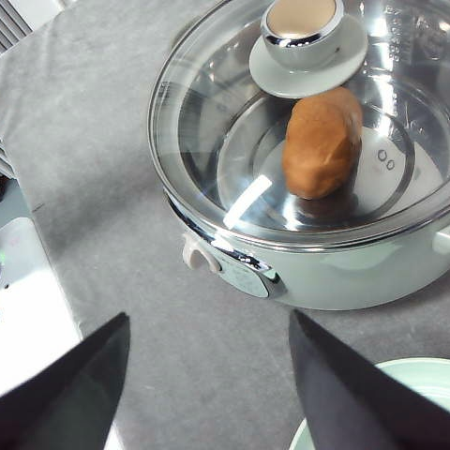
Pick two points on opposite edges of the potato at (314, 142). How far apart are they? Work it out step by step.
Actual size ≈ 5.9 cm
Endpoints: (285, 141), (361, 145)
Size in the image = √((361 - 285)² + (145 - 141)²) = 76 px
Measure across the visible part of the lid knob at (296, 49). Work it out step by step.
Actual size ≈ 6.9 cm
Endpoints: (251, 49), (367, 49)
Size in the image = 367 - 251 = 116 px
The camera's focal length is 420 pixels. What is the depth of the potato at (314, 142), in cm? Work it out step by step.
Distance from the camera = focal length × actual size / size in the image = 420 × 5.9 / 76 = 32.6 cm
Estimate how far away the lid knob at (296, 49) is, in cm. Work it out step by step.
Distance from the camera = focal length × actual size / size in the image = 420 × 6.9 / 116 = 25.0 cm
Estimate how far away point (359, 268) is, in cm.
25.1
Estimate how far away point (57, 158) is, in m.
0.533
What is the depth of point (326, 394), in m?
0.094
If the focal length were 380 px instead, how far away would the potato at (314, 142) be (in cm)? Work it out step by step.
Distance from the camera = focal length × actual size / size in the image = 380 × 5.9 / 76 = 29.5 cm
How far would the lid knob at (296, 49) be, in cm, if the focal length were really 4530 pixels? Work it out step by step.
Distance from the camera = focal length × actual size / size in the image = 4530 × 6.9 / 116 = 269.5 cm
